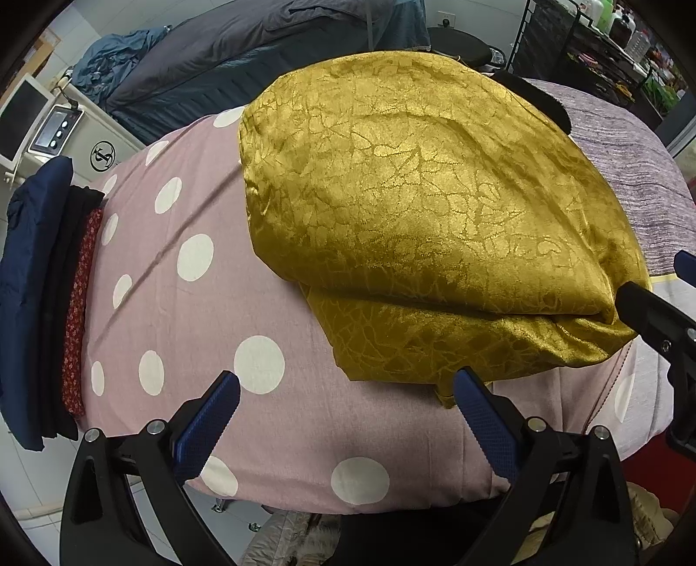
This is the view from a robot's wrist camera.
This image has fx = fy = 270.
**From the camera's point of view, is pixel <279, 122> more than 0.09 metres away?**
Yes

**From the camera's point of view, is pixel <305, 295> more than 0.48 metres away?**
No

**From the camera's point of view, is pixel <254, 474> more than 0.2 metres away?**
Yes

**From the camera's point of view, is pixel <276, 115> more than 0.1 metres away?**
Yes

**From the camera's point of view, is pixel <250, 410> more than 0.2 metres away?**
Yes

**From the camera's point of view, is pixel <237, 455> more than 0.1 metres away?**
Yes

